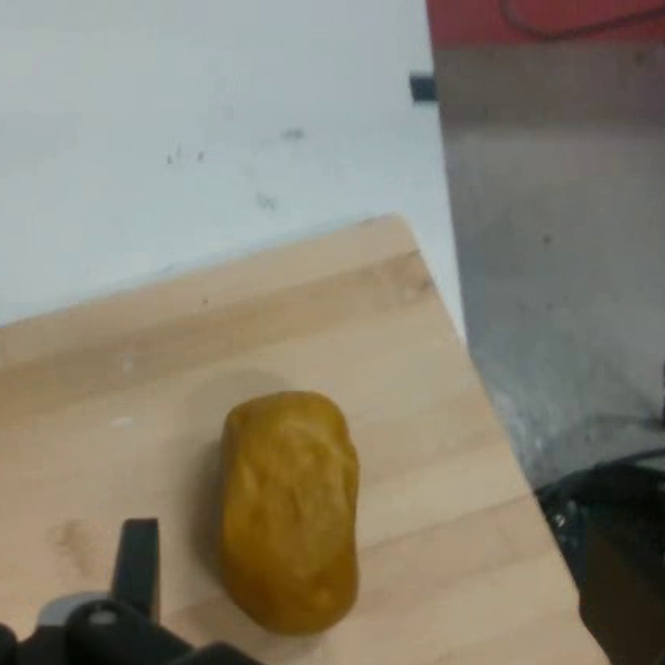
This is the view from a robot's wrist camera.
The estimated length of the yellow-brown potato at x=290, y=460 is 3 inches.
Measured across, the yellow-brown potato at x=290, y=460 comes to 2 inches.
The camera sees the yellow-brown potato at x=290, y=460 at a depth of 14 inches.
